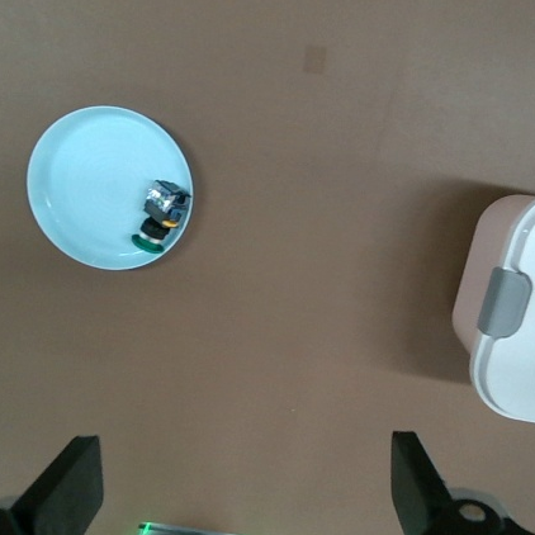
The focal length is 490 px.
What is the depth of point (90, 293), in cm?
60.5
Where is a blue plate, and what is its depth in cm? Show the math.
Location: (94, 165)
Opposite edges: (49, 128), (169, 248)
Size in pixels = sqrt((169 - 49)^2 + (248 - 128)^2) = 170 px
Actual size ≈ 18.7 cm
Depth = focal length * actual size / size in pixels = 490 * 18.7 / 170 = 53.9 cm
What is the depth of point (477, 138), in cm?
57.0
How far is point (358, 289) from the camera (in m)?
0.612
